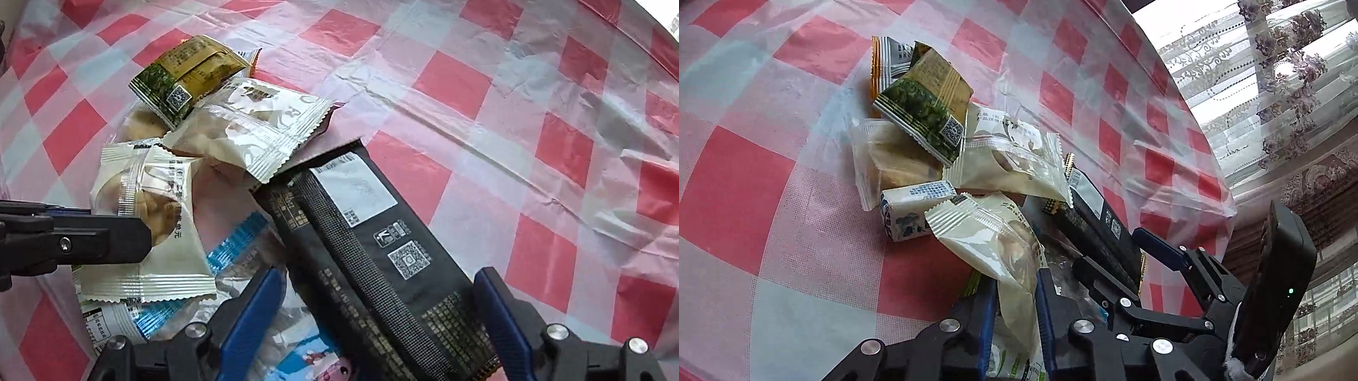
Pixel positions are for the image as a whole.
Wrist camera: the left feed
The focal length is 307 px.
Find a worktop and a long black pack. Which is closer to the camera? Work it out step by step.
Worktop: pixel (473, 30), depth ≈ 25.8 cm
Long black pack: pixel (373, 258), depth ≈ 11.4 cm
Depths: 11.4 < 25.8
Closer: long black pack
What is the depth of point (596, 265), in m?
0.185
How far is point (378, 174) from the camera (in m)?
0.137
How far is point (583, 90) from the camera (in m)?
0.243
